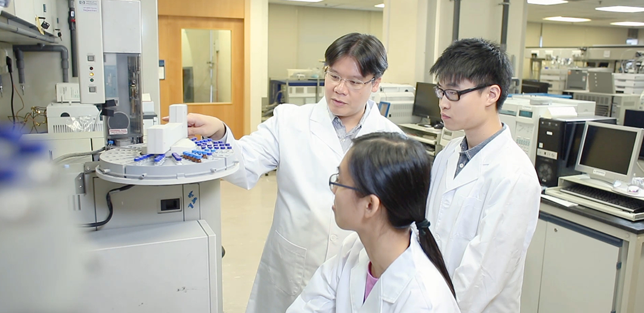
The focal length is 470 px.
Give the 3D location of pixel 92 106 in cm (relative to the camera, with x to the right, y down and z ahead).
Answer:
(-119, -26, 244)

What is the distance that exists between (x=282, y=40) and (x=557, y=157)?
6.27 m

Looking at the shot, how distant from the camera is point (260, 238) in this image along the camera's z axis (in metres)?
3.66

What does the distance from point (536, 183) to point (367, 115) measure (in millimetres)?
552

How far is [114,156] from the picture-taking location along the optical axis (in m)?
1.17

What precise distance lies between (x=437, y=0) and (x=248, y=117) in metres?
2.61

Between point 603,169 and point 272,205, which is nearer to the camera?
point 603,169

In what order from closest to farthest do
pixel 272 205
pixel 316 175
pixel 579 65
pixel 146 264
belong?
pixel 146 264 < pixel 316 175 < pixel 272 205 < pixel 579 65

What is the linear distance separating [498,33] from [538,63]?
483 centimetres

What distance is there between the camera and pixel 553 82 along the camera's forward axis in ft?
21.5

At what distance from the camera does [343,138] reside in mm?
1558

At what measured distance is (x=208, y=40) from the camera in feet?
18.8

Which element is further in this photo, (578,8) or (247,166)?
(578,8)

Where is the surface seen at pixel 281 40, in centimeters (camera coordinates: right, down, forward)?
(-71, -200, 817)

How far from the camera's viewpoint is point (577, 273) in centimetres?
228

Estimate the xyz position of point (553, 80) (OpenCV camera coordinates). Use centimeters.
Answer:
(321, -105, 655)

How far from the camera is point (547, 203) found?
243cm

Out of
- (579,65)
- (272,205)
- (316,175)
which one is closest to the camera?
(316,175)

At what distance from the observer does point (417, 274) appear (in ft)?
3.08

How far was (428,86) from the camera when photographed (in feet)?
14.0

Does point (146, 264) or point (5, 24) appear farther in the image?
point (5, 24)

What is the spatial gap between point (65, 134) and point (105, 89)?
67cm

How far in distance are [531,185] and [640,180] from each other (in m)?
1.45
